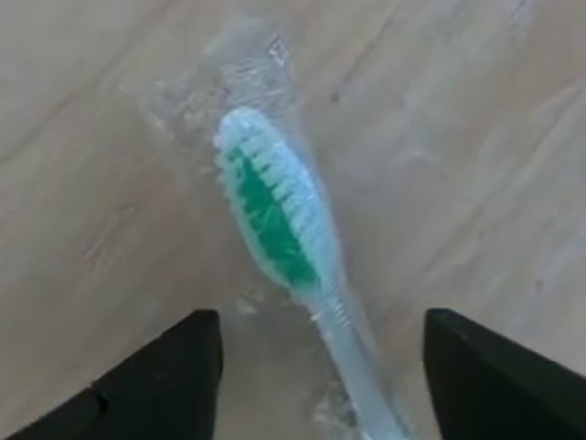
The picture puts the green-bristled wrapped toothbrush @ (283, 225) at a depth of 8.4 cm.
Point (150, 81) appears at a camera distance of 8.8 cm.
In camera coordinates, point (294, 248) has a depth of 8.5 cm.
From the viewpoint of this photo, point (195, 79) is 8.8 cm away.
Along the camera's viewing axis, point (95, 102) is 8.6 cm out.
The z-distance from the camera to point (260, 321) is 9.2 cm.
